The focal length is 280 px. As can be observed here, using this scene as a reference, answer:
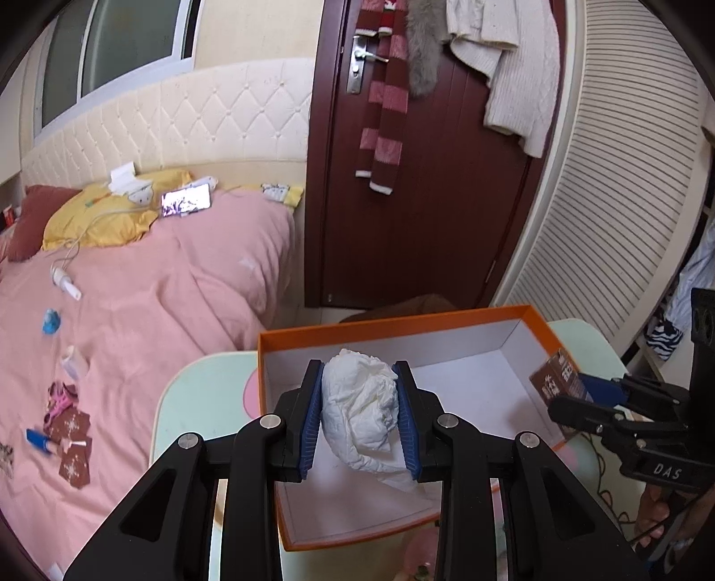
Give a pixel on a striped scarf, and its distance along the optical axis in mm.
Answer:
(380,112), 621 mm

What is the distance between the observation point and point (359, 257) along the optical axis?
979 millimetres

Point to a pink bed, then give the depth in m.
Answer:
(134, 313), 0.354 m

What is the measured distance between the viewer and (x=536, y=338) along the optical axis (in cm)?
21.5

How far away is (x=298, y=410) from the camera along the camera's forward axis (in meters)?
0.082

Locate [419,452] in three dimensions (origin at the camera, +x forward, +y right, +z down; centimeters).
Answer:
(6.7, 1.8, 4.3)

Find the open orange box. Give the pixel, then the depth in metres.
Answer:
(534, 320), 0.218 metres

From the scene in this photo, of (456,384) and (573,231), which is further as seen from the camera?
(573,231)

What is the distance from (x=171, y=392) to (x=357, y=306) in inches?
37.72

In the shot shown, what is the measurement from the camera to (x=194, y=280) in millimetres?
428

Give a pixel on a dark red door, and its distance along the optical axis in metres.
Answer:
(425, 201), 0.843 metres

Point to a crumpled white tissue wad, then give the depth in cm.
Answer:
[361, 414], 9.3 cm

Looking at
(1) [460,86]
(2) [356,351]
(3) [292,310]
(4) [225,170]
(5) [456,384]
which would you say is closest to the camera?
(2) [356,351]

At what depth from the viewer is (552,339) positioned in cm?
19.8

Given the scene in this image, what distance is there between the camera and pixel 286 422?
77mm

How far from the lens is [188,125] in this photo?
639mm

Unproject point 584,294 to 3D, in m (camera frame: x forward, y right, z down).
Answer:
(0.605, 0.680, -0.016)

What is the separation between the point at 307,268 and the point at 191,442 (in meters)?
0.964

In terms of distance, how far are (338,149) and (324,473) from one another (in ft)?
2.671

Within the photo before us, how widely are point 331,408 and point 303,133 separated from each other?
819 mm

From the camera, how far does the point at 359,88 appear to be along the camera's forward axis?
0.616 metres

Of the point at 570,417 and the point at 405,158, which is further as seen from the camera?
the point at 405,158
